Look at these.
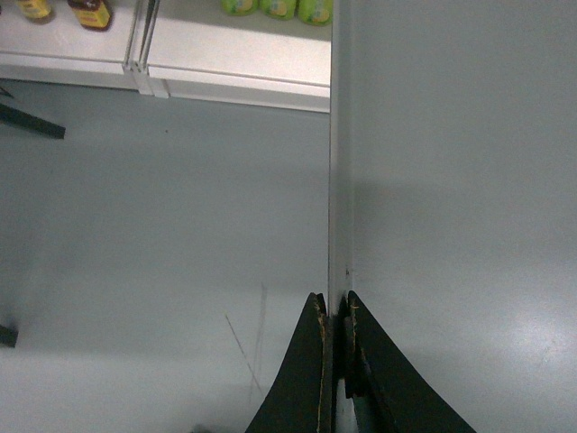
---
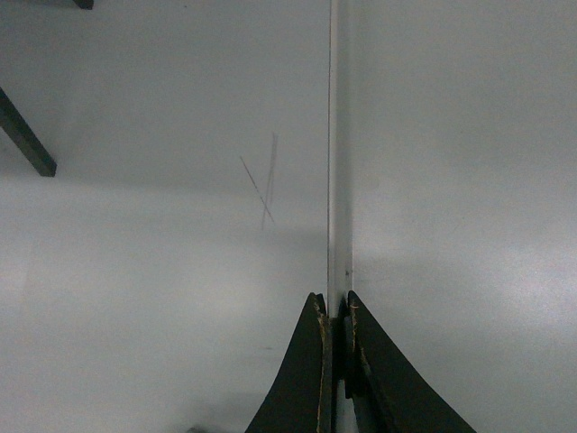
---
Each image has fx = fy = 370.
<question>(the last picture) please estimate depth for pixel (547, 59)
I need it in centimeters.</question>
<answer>About 13.0 cm.</answer>
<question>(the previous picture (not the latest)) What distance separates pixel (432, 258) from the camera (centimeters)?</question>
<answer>About 11.1 cm.</answer>
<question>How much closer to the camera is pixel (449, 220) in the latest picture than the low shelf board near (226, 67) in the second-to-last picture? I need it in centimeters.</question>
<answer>81.0 cm.</answer>
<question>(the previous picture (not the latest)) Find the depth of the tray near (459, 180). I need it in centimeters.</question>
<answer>About 12.0 cm.</answer>
